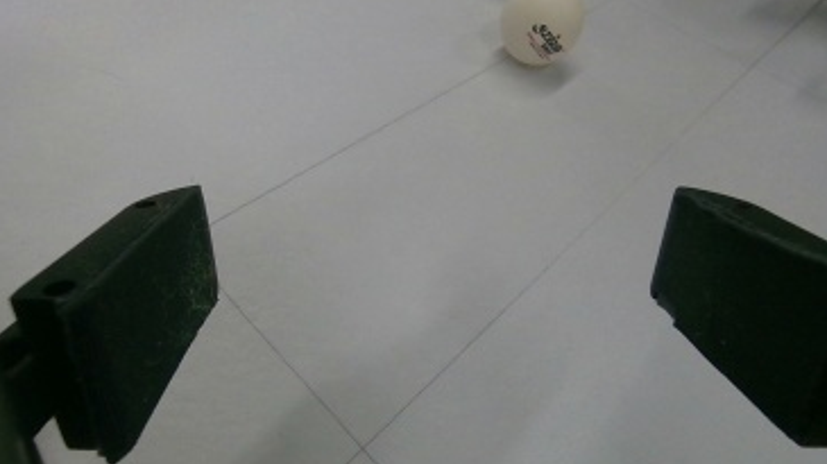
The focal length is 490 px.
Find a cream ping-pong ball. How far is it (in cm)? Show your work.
Pixel: (542, 19)
Edge pixels: (501, 22), (583, 22)
Size in the image = 583 - 501 = 82 px
Physical size ≈ 3.8 cm
Distance from the camera = focal length · physical size / size in the image = 490 · 3.8 / 82 = 22.7 cm
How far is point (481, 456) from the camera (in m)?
0.14
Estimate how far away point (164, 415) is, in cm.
13.2
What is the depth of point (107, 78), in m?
0.21
